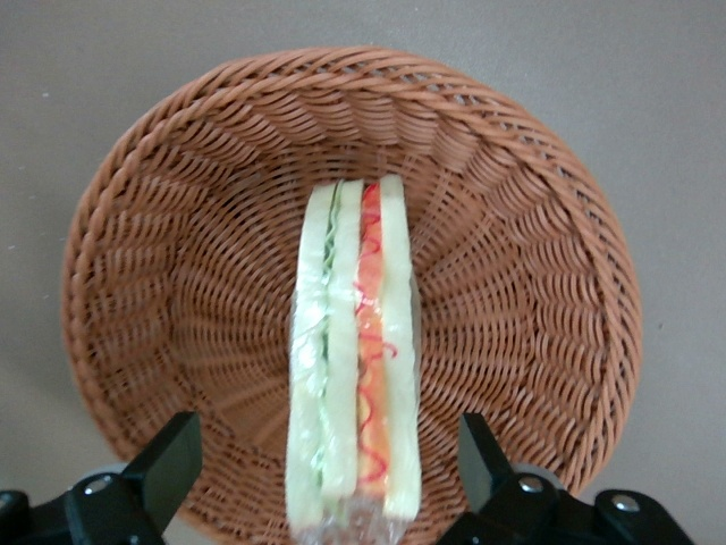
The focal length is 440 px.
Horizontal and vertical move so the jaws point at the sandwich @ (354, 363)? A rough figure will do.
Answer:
For a straight-on approach to the sandwich @ (354, 363), shift the end effector 0.01 m to the right and 0.02 m up.
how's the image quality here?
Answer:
A bit soft and grainy, but readable
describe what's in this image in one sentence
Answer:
A wrist camera view looking down at a plastic-wrapped sandwich with white bread in a round brown wicker basket on a grey surface, with two black gripper fingers at the bottom edge.
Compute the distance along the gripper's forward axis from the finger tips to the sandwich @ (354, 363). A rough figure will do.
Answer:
The forward distance from the fingertips along the gripper's axis to the sandwich @ (354, 363) is 0.01 m.
